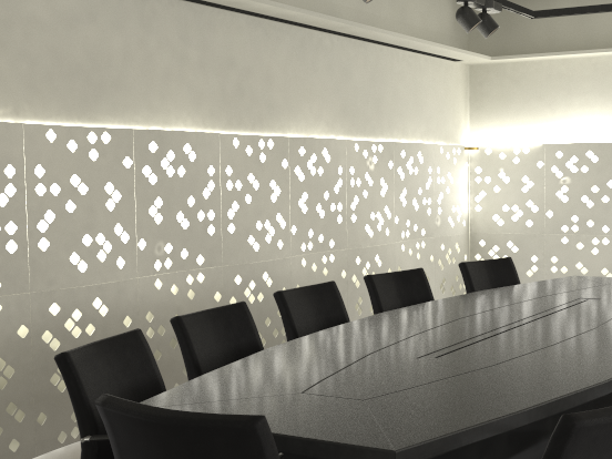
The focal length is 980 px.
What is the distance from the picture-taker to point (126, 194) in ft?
14.2

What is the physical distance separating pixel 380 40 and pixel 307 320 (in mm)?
2668

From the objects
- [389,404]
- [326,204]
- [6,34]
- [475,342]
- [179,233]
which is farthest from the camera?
[326,204]

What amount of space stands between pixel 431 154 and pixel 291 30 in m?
1.74

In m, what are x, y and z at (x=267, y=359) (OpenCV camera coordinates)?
(-0.11, 0.39, 2.93)

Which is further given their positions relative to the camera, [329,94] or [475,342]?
[329,94]

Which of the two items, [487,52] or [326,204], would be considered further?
[487,52]

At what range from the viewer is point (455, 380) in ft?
8.43

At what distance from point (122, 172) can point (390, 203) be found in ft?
7.91

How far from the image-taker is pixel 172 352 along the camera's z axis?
15.0ft

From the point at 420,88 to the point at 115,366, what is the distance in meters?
4.43

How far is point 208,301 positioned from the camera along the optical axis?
4813 millimetres

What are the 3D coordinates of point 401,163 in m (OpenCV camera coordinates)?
(0.63, -0.43, 6.42)

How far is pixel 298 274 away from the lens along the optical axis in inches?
215

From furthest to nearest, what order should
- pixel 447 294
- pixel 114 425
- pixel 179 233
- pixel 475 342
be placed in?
pixel 447 294 > pixel 179 233 > pixel 475 342 > pixel 114 425

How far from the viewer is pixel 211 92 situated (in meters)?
4.89

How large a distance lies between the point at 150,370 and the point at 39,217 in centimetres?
127

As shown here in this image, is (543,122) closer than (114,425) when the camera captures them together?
No

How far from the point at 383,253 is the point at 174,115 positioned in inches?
79.3

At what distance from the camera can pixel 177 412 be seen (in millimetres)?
1913

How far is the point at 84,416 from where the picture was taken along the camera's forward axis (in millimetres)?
2545

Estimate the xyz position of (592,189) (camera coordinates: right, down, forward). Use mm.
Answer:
(2064, -293, 6965)

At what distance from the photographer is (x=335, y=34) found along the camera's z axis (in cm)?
582
